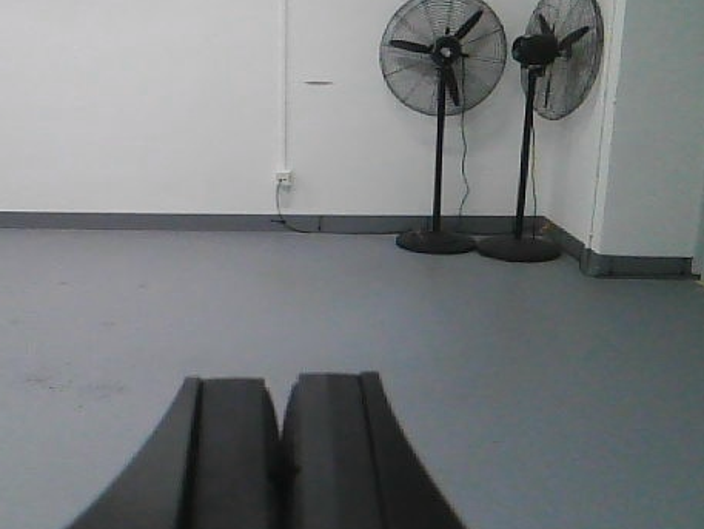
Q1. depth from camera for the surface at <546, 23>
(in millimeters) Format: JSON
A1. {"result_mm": 3637}

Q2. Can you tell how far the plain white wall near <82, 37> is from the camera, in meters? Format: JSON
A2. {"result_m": 3.691}

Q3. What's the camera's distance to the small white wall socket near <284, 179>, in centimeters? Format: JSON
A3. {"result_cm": 390.9}

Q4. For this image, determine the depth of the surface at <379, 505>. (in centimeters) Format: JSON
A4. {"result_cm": 9.4}

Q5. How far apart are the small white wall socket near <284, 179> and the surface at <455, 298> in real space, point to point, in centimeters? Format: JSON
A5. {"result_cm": 127.4}

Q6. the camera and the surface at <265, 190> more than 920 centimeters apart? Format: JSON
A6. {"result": false}

